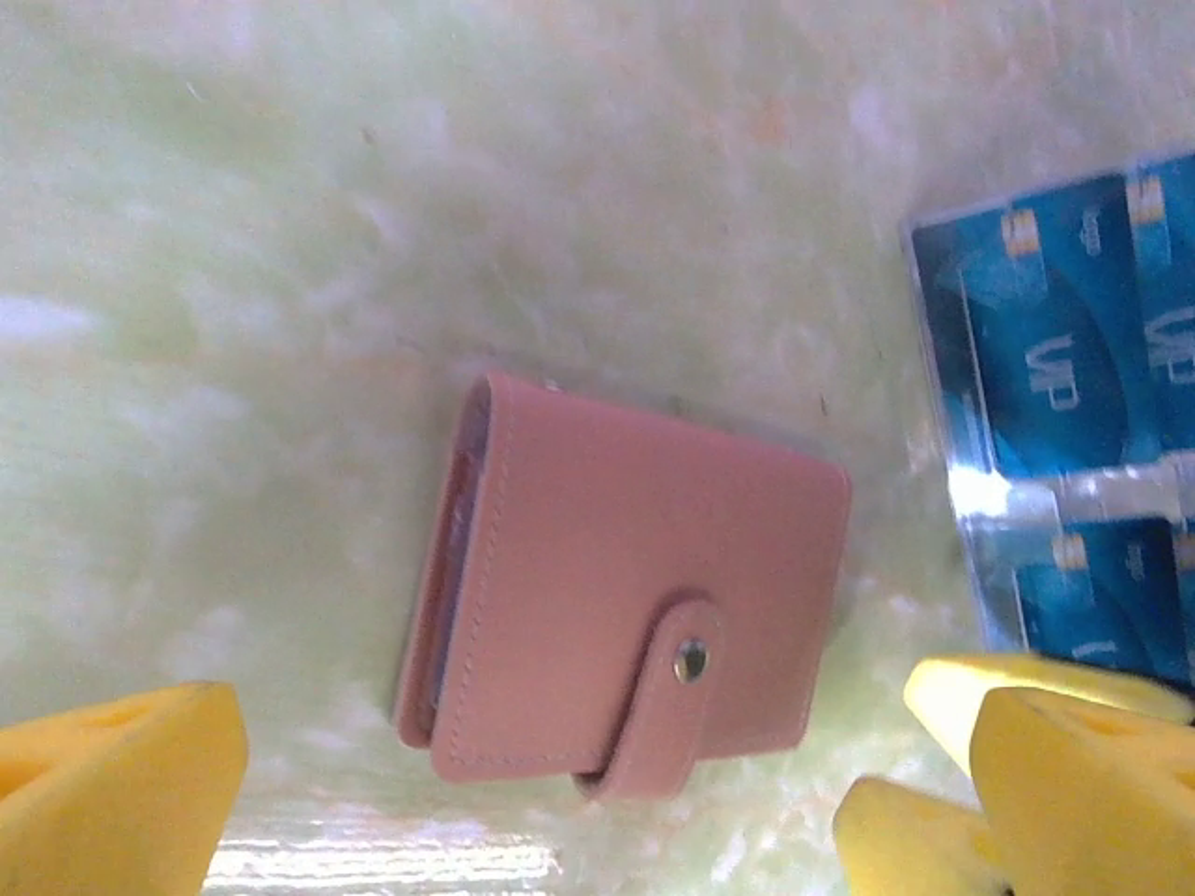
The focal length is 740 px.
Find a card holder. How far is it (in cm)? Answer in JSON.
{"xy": [626, 644], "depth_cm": 15.5}
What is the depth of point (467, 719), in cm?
13.7
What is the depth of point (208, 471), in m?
0.127
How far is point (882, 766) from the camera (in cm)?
22.7
